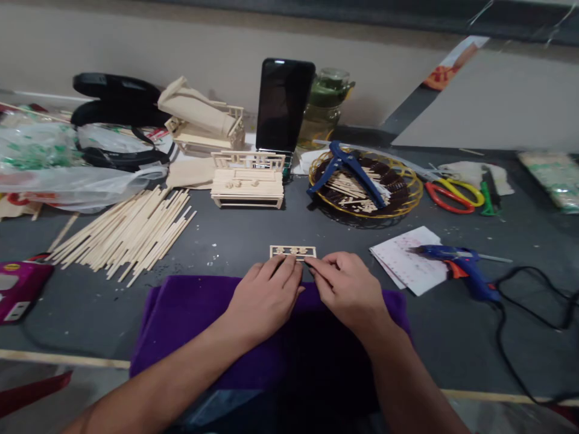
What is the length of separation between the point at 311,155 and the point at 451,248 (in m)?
0.333

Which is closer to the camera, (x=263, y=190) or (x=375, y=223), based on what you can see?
(x=263, y=190)

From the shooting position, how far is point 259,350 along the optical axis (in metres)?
0.229

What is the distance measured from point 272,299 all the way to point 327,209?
0.773 feet

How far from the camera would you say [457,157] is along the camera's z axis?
55.7cm

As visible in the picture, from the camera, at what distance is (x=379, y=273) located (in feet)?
1.096

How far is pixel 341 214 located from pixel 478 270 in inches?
9.28

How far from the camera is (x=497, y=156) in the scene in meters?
0.569

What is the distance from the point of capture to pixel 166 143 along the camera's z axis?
41.2cm

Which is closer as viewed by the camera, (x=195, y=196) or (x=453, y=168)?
(x=195, y=196)

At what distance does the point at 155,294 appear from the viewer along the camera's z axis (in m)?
0.246

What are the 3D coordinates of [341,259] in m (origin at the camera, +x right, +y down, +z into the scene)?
(0.071, 0.079, 0.279)

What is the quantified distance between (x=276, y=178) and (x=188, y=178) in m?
0.178

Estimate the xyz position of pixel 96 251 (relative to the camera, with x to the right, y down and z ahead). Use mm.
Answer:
(-312, 74, 272)

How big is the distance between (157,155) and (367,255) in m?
0.458

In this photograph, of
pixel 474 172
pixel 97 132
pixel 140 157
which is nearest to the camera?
pixel 140 157

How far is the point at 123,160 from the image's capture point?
30.7 cm

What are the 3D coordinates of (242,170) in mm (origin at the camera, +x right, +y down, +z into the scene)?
(-85, -111, 337)

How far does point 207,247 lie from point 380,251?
0.295 metres

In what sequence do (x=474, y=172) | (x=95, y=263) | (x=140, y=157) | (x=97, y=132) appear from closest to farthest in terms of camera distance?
(x=95, y=263) → (x=140, y=157) → (x=97, y=132) → (x=474, y=172)

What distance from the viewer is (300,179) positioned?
41.4 cm

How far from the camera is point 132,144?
37.1 centimetres
